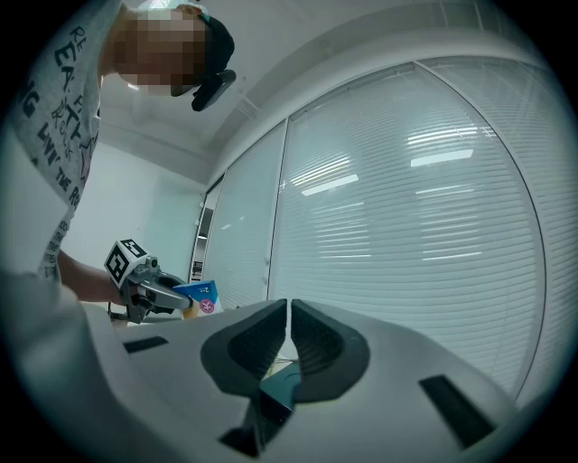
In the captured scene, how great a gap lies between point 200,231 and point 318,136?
7.569 feet

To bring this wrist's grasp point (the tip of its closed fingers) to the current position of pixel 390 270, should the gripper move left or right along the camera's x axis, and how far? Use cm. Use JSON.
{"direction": "right", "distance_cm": 31.1}

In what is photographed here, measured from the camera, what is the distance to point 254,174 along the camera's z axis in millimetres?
1060

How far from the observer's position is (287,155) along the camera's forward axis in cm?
83.8

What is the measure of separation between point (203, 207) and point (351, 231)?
2497mm

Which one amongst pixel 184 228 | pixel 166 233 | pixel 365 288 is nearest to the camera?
pixel 365 288

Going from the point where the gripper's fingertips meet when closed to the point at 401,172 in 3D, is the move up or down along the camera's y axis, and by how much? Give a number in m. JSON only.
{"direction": "up", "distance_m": 0.263}

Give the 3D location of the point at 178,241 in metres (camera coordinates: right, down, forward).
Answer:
(-1.773, 0.163, 1.790)

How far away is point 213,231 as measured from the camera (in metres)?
1.345

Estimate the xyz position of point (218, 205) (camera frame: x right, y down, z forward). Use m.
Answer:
(-0.844, -0.301, 1.461)

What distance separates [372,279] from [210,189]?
255.4 centimetres

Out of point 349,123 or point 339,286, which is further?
point 349,123

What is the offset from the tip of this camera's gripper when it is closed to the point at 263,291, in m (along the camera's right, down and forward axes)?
(-0.130, 0.249, 0.539)

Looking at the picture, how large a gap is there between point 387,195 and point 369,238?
163mm

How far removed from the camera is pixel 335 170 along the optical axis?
0.570 meters

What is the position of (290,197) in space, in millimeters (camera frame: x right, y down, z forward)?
(-1, -183, 716)

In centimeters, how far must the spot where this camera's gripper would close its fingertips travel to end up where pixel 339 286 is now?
40.7

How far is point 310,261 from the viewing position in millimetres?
547

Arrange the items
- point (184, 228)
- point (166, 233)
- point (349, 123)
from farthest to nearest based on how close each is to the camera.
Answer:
point (184, 228) → point (166, 233) → point (349, 123)

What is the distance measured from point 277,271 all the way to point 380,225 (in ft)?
1.590

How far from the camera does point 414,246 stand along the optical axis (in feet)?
1.047

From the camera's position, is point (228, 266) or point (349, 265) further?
point (228, 266)

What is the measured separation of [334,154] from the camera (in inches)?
23.46

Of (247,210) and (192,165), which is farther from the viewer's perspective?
(192,165)

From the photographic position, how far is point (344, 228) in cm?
48.5

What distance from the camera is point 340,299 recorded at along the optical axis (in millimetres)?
429

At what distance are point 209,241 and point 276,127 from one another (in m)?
1.332
